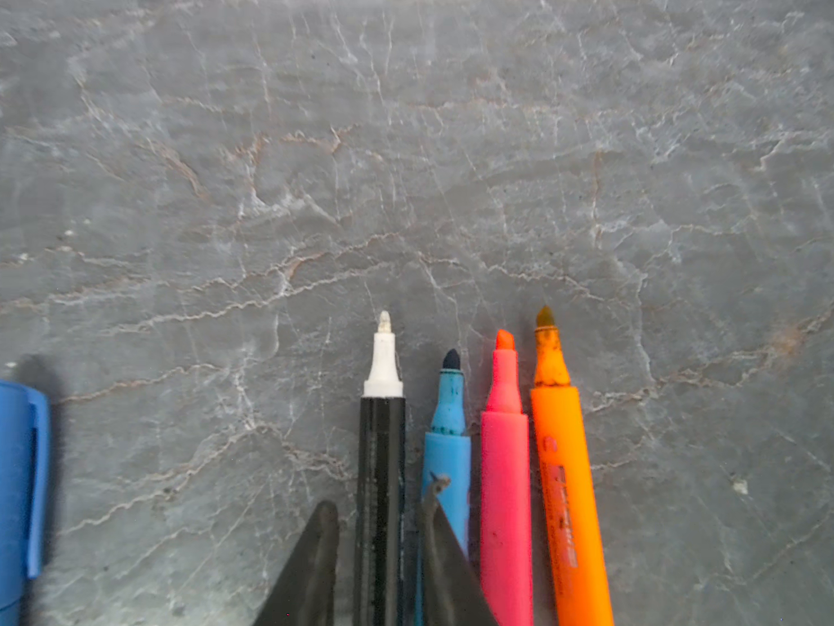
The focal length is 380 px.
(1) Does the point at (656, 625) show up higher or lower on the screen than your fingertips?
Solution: Lower
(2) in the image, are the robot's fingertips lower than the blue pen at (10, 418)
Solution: Yes
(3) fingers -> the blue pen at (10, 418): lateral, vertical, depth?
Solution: 4.2in to the left, 0.5in up, 0.9in forward
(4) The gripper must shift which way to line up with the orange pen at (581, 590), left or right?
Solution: Right
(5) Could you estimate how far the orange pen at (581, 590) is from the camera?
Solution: Roughly 4.4in
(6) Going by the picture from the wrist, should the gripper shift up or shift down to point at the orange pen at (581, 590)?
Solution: Down
